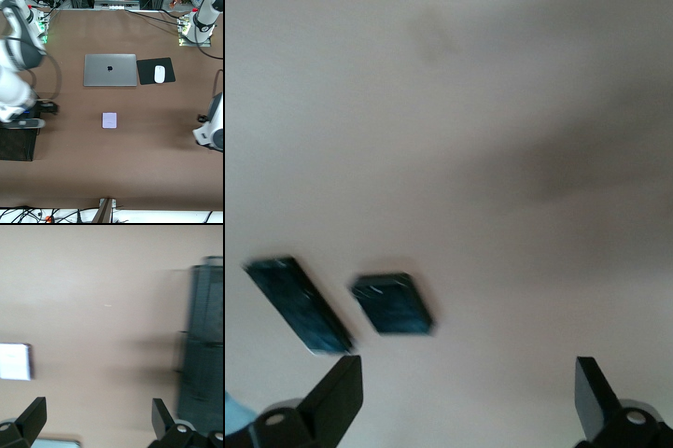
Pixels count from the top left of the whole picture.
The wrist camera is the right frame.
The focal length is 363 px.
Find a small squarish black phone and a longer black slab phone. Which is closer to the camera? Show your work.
Small squarish black phone: pixel (392, 304), depth ~ 38.2 cm
Longer black slab phone: pixel (298, 305), depth ~ 42.9 cm
Depths: 38.2 < 42.9
Answer: small squarish black phone
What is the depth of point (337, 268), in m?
0.39
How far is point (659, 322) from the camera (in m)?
0.33
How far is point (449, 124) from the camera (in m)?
0.26
